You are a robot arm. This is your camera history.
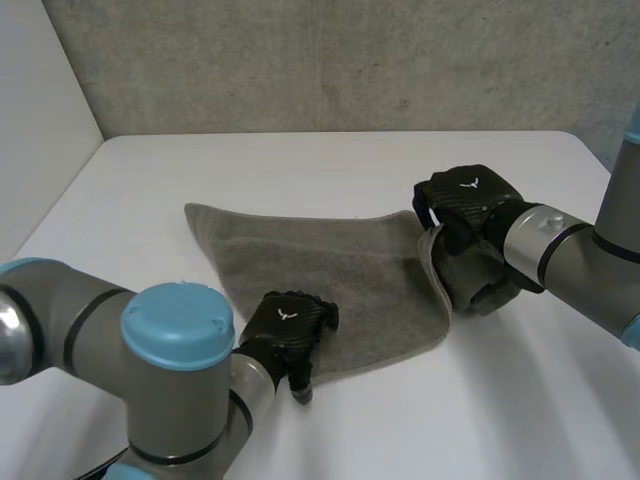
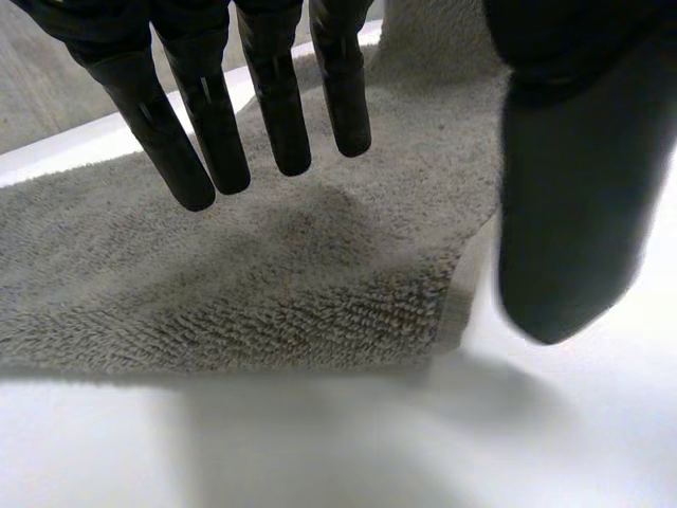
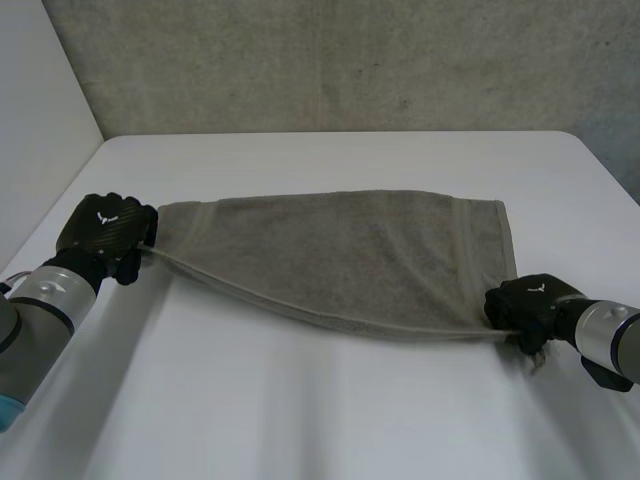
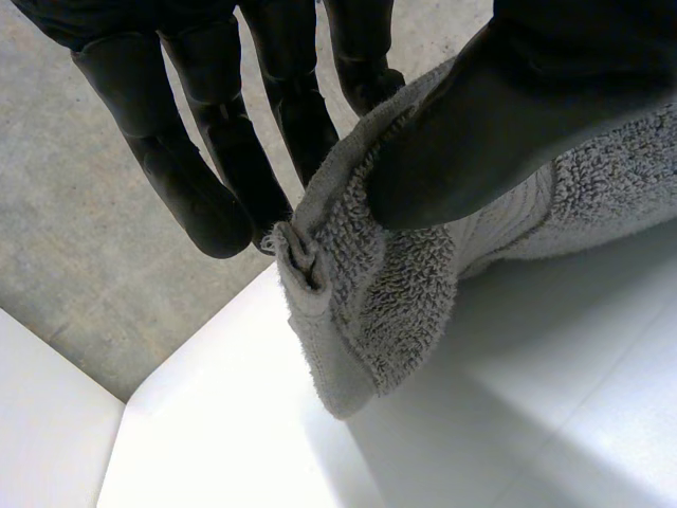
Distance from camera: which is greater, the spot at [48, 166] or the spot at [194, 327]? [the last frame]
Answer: It's the spot at [194, 327].
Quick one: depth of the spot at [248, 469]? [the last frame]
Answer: I'd say 28.2 cm.
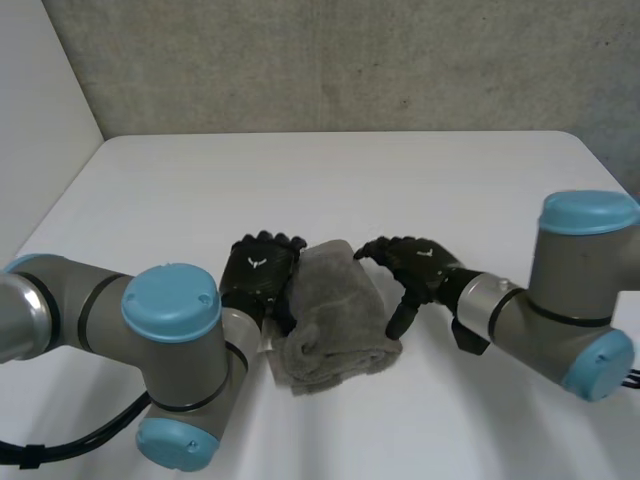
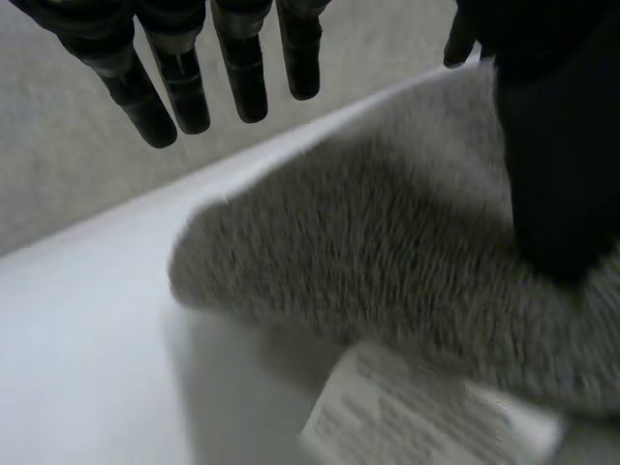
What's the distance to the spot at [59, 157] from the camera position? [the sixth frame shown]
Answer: Maybe 55.8 cm.
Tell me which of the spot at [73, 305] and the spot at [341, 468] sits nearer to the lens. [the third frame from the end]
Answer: Should be the spot at [341, 468].
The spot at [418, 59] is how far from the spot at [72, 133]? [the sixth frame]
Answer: Approximately 67.9 cm.
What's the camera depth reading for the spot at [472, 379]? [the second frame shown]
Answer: Maybe 11.7 cm.
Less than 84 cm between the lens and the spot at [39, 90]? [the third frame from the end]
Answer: Yes
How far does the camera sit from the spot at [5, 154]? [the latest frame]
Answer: It's about 52.7 cm away.
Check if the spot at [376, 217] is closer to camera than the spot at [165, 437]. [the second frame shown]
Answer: No
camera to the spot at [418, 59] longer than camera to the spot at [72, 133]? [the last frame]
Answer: Yes
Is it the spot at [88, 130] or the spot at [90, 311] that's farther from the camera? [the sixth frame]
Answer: It would be the spot at [88, 130].
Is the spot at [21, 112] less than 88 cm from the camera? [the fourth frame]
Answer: Yes
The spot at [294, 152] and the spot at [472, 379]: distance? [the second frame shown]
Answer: About 10.6 cm, straight-line.
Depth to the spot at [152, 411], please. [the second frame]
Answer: Estimated at 12.6 cm.
